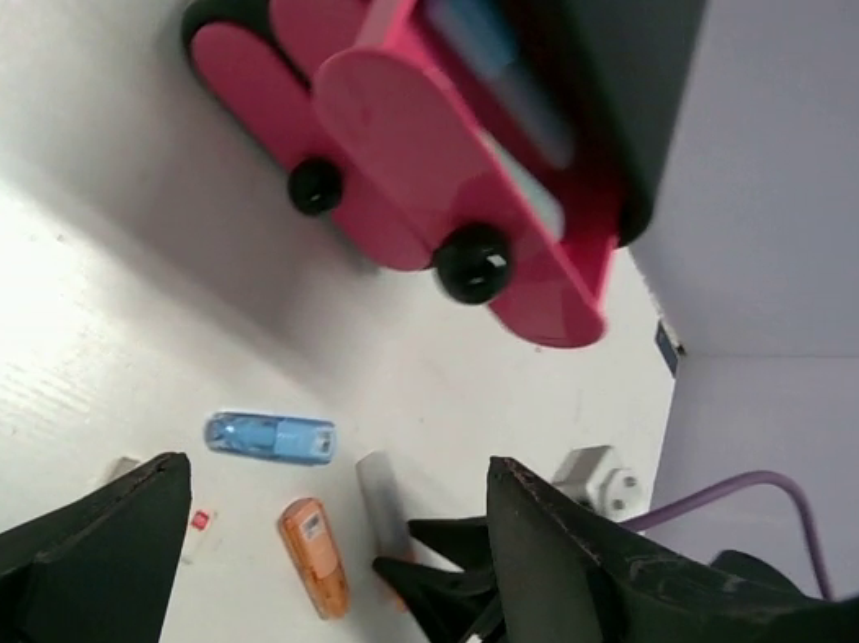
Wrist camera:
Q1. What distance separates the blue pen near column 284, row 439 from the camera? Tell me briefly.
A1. From the lens, the blue pen near column 284, row 439 is about 363mm away.

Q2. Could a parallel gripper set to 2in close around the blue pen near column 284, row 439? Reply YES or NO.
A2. YES

